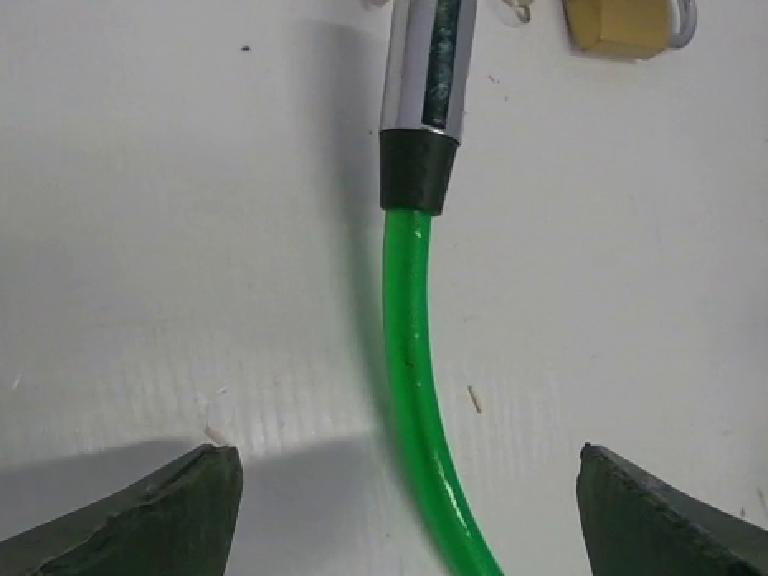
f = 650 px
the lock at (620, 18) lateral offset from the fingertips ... Right by 7.6 centimetres
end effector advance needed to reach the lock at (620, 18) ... 17.1 centimetres
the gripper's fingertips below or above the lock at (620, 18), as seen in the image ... Below
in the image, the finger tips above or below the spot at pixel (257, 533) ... Above
